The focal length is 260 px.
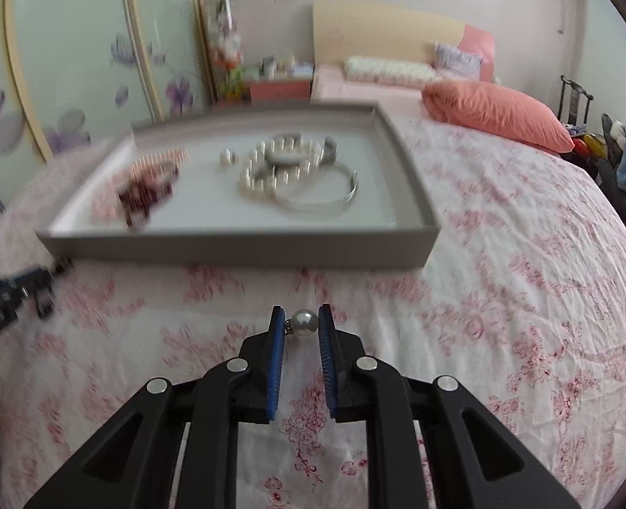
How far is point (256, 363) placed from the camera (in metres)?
0.080

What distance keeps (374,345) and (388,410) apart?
7.0cm

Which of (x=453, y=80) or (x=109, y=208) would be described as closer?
(x=109, y=208)

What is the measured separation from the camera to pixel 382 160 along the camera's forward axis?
0.745ft

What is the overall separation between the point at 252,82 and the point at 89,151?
62.18 inches

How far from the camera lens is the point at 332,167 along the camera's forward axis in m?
0.223

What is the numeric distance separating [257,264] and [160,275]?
0.227ft

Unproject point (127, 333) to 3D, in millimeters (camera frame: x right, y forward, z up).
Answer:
(-112, 127, -50)

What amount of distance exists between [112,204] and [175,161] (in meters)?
0.084

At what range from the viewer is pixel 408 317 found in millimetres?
135

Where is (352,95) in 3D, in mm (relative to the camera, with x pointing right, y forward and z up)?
(217, 1204, 832)

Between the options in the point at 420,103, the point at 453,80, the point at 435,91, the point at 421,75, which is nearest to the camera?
the point at 453,80

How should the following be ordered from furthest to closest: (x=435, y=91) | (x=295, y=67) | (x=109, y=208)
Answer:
(x=295, y=67)
(x=435, y=91)
(x=109, y=208)

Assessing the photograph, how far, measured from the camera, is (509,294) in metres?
0.138

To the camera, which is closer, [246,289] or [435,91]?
[246,289]

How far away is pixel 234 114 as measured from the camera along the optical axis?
10.69 inches

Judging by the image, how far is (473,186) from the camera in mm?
213

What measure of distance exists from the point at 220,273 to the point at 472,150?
305mm

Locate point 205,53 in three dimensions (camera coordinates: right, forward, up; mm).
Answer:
(-848, 1536, 1611)

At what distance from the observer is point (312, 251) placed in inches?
5.54

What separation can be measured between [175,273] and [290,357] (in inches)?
3.65

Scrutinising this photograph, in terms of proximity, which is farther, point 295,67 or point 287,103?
point 295,67

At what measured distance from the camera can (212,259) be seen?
15.1 cm
